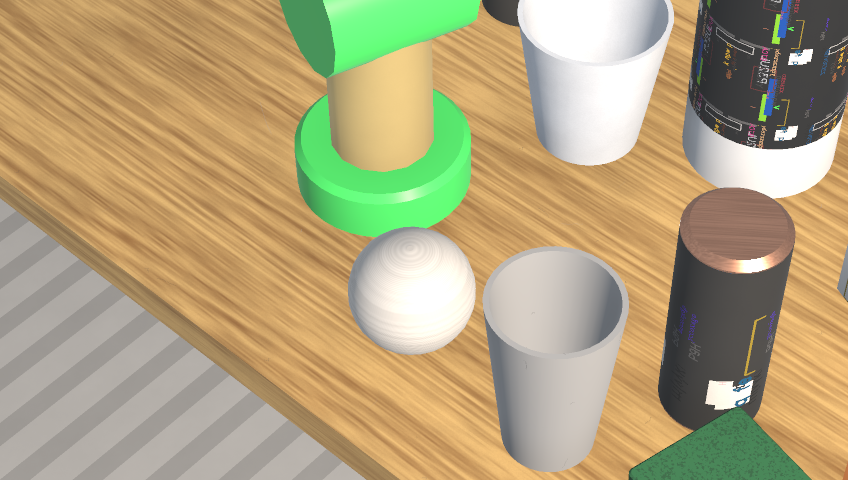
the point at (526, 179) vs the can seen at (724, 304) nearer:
the can seen at (724, 304)
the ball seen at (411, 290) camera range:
89.5 centimeters
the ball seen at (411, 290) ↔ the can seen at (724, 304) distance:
16.2 centimeters
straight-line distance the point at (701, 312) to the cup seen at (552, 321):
8.1 centimeters
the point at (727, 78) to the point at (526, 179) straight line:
13.4 centimeters
